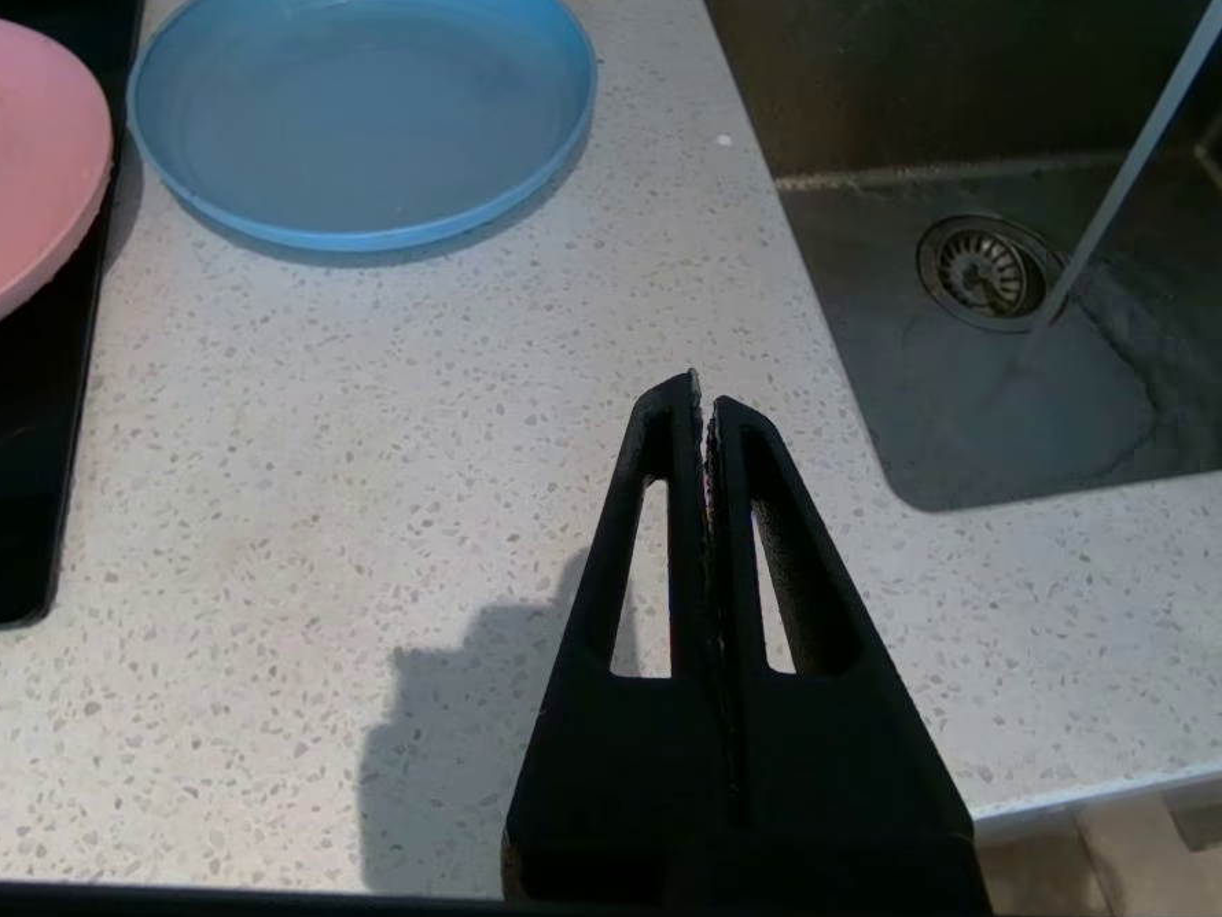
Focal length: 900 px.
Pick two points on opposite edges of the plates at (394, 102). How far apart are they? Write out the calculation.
Actual span ≈ 18.7 cm
Endpoints: (128, 102), (595, 102)
Span in the image = 595 − 128 = 467 px
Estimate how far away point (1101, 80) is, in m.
0.666
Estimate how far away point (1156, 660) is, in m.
0.288
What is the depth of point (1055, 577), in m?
0.301
